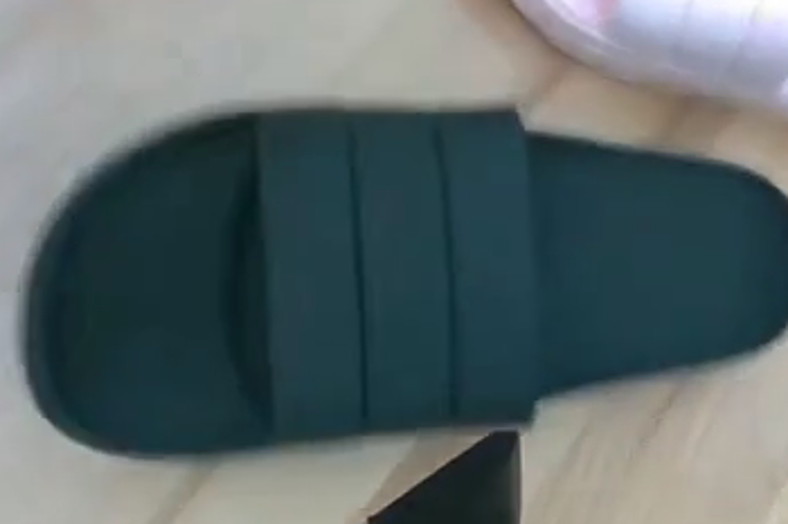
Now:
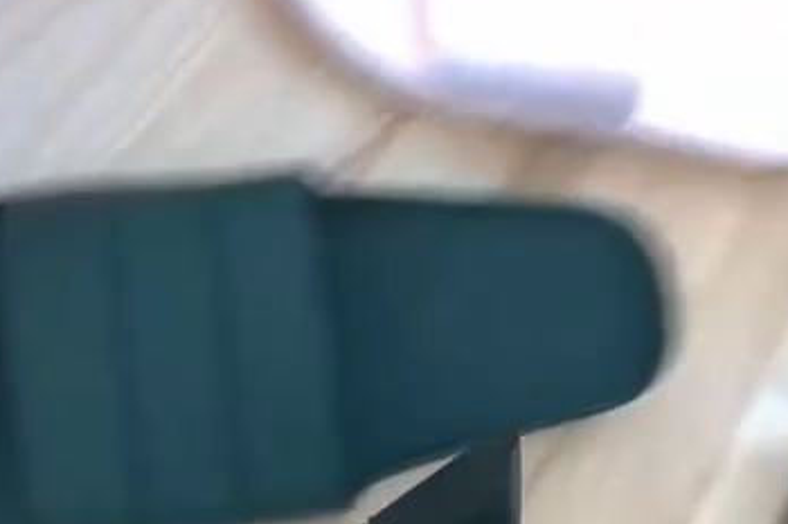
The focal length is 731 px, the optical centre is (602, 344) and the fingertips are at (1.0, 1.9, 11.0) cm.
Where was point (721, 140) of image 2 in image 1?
out of view
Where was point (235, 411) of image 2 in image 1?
[457, 323]
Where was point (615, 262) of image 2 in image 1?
[760, 219]
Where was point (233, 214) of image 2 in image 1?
[463, 141]
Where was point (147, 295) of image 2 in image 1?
[389, 209]
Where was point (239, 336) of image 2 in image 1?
[467, 254]
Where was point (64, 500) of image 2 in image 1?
[302, 389]
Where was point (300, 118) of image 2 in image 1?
[479, 61]
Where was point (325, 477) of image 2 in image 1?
[522, 392]
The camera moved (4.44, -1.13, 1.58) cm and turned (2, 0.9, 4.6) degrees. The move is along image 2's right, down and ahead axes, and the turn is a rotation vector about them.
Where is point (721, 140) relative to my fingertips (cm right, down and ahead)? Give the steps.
Match in image 1: out of view, so can't triangulate
Estimated depth: about 29.6 cm
Right of the camera = (x - centre x) * depth / focal length = (721 - 602) * 29.6 / 731 = 4.8 cm
Down from the camera = (y - centre y) * depth / focal length = (140 - 344) * 29.6 / 731 = -8.3 cm
From the fingertips = (right, down, depth) - fingertips = (4.8, -8.3, 29.6) - (1.0, 1.9, 11.0) = (3.8, -10.2, 18.6) cm
Would closing now pinch that exact spot? no
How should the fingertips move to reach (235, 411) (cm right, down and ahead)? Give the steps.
Match in image 1: (457, 323)
Lens distortion: small
Corrected for the turn = (457, 323) rotated by (-2, -0.9, -4.6) degrees = (445, 361)
Shift in x = 445 - 235 = 210 px
Pixels from centre = 445 - 602 = -157 px
Depth = (focal length * move right - pixels from centre * move ahead) / shift = (731 * 4.44 - (-157) * 1.58) / 210 = (3245.64 - (-248.06)) / 210 = 3493.7 / 210 = 16.6 cm
Right of the camera = (x - centre x) * depth / focal length = (235 - 602) * 16.6 / 731 = -8.3 cm
Down from the camera = (y - centre y) * depth / focal length = (411 - 344) * 16.6 / 731 = 1.5 cm
From the fingertips = (right, down, depth) - fingertips = (-8.3, 1.5, 16.6) - (1.0, 1.9, 11.0) = (-9.3, -0.4, 5.6) cm
Would closing now pinch that exact spot? no
